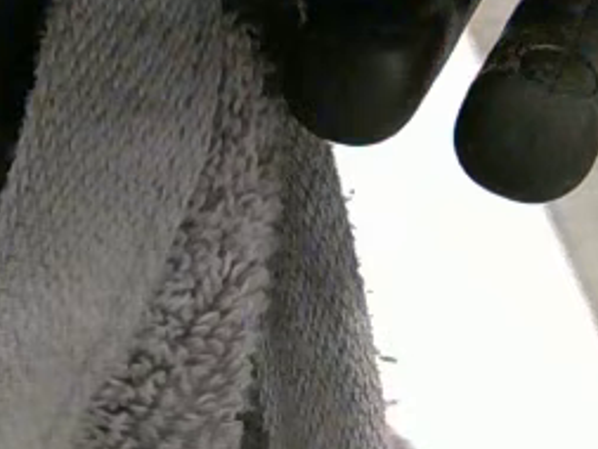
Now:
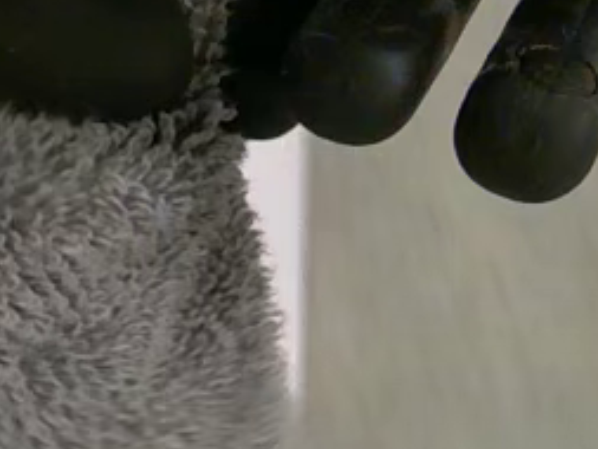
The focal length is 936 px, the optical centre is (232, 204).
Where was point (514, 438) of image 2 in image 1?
out of view
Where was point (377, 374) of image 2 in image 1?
out of view
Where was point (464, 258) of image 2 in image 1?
out of view
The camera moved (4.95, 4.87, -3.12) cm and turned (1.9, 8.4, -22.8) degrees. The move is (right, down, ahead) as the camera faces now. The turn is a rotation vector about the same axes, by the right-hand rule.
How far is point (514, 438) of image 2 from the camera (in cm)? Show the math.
In image 1: out of view, so can't triangulate
Estimated depth ≈ 60.1 cm
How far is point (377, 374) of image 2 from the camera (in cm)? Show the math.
In image 1: out of view, so can't triangulate
Estimated depth ≈ 65.5 cm
